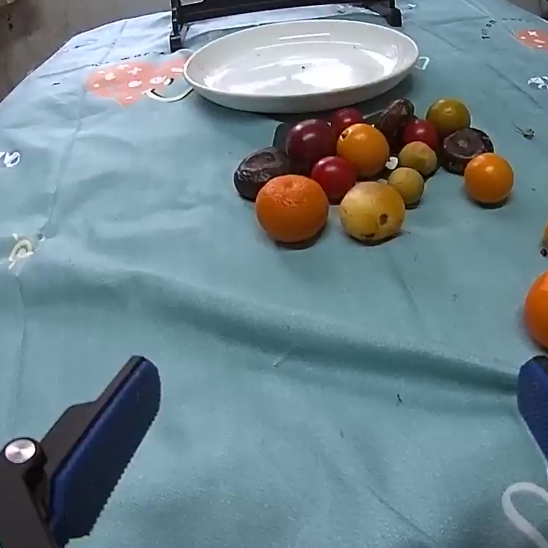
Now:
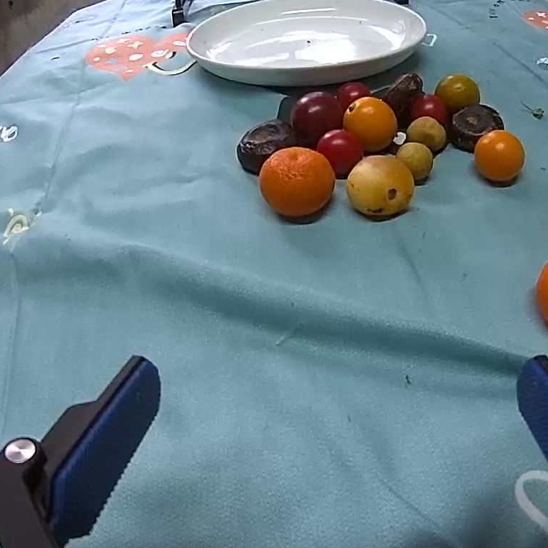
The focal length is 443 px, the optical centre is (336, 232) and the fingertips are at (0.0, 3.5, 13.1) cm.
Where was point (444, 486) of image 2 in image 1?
[434, 497]
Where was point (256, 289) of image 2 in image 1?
[253, 312]
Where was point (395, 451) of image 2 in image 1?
[388, 464]
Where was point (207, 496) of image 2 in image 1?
[207, 509]
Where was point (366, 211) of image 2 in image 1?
[359, 236]
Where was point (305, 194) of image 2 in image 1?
[299, 220]
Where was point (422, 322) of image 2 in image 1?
[413, 342]
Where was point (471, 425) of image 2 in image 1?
[460, 439]
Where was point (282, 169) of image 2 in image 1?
[277, 196]
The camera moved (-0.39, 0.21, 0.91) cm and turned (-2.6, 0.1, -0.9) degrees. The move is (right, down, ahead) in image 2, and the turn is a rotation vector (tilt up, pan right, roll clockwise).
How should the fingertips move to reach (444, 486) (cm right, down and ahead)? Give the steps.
Same point in image 1: (434, 497)
Lens distortion: too large to triangulate
Depth ≈ 13.8 cm
Right of the camera ≈ 3.9 cm
Down from the camera ≈ 9.2 cm
From the fingertips = (right, down, depth) - fingertips = (3.9, 9.2, 13.8) - (0.0, 3.5, 13.1) = (3.9, 5.7, 0.7) cm
Between the fingers? no
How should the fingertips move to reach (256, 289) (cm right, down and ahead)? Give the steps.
Same point in image 1: (253, 312)
Lens distortion: small
Without the rotation = (253, 312) rotated by (2.6, -0.1, 0.9) degrees = (252, 290)
Shift in x = 252 - 256 = -4 px, too small to triangulate
Depth ≈ 21.4 cm
Right of the camera = (x - centre x) * depth / focal length = (256 - 336) * 21.4 / 443 = -3.9 cm
Down from the camera = (y - centre y) * depth / focal length = (289 - 232) * 21.4 / 443 = 2.8 cm
From the fingertips = (right, down, depth) - fingertips = (-3.9, 2.8, 21.4) - (0.0, 3.5, 13.1) = (-3.9, -0.7, 8.3) cm
Between the fingers? no
